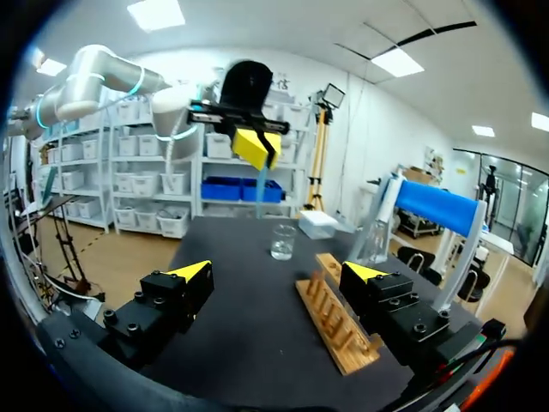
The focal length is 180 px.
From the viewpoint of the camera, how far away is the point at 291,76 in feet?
7.011

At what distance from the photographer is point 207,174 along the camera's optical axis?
224.3 cm

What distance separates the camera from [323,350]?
212mm

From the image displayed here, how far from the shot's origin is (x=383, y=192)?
1.370ft

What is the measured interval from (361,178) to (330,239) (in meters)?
2.492

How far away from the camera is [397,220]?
2637 mm

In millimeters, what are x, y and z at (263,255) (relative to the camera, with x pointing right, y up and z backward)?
(-41, -157, -504)

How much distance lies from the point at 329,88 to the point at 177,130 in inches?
64.98

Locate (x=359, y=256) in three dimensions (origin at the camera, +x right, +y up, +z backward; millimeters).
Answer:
(264, -180, -524)

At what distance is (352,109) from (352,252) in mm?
2742

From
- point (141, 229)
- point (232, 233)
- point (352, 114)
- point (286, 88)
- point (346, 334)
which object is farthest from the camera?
point (352, 114)

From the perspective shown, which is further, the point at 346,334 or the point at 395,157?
the point at 395,157

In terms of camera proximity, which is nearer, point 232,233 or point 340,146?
point 232,233

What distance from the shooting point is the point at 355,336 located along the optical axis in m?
0.221

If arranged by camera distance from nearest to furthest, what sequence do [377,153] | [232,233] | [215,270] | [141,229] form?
[215,270]
[232,233]
[141,229]
[377,153]

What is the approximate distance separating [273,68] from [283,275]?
2613 millimetres

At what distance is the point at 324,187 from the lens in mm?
2639

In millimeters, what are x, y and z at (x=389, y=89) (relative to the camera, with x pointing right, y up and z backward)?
(2065, 2063, -2433)

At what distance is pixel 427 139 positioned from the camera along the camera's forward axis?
3044 mm

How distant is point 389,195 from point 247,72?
1.249ft

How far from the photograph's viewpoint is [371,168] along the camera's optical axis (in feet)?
9.134

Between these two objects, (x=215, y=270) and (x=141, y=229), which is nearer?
(x=215, y=270)

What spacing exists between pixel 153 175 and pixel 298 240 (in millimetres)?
1747
